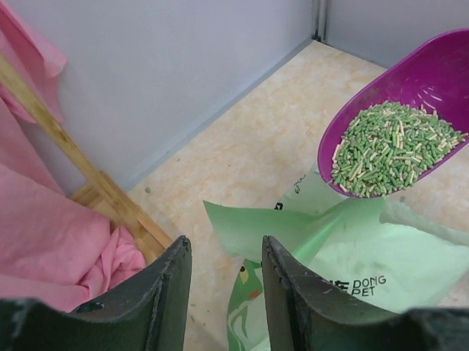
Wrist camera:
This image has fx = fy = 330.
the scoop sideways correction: Right: 12.6 centimetres.
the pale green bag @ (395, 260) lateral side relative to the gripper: Right.
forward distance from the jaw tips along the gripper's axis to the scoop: 9.7 centimetres.
